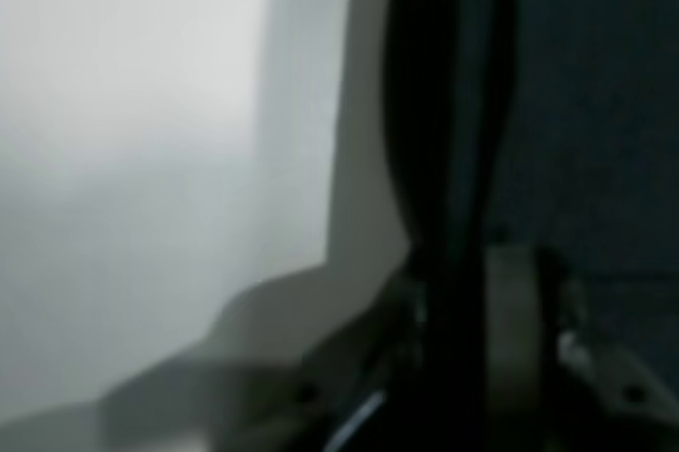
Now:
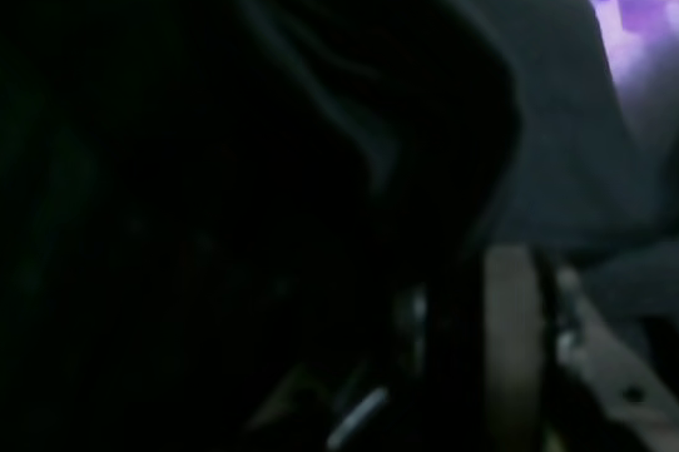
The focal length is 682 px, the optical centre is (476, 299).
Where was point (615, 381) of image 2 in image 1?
on the gripper
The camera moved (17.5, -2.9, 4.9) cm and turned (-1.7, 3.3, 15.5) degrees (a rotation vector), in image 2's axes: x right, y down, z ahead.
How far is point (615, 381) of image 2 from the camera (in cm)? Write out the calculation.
Match in image 1: it moves with the camera, so can't triangulate
Depth ~ 8.8 cm
